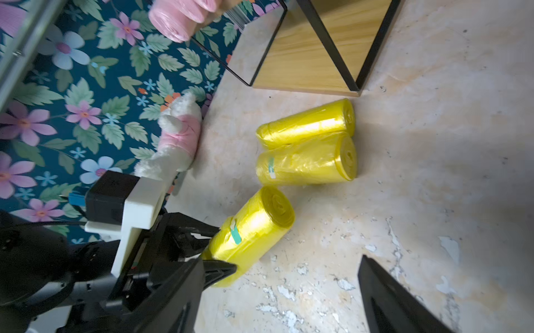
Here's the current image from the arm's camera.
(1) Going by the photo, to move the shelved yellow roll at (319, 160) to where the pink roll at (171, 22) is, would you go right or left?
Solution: left
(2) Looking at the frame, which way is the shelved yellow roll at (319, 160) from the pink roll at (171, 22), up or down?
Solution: down
